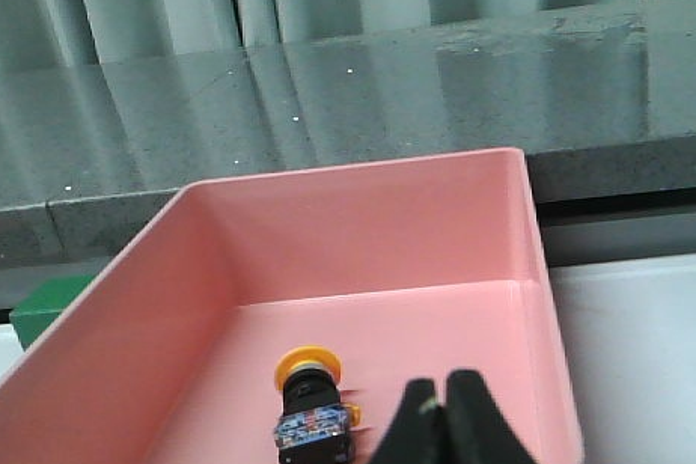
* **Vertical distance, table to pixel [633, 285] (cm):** 0.0
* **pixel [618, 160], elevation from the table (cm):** 8.2
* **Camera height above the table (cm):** 26.5
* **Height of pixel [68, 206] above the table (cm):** 9.4
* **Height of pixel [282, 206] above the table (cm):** 8.1
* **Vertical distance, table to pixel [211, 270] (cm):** 4.5
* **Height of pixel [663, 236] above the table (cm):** 1.6
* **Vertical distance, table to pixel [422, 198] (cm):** 7.5
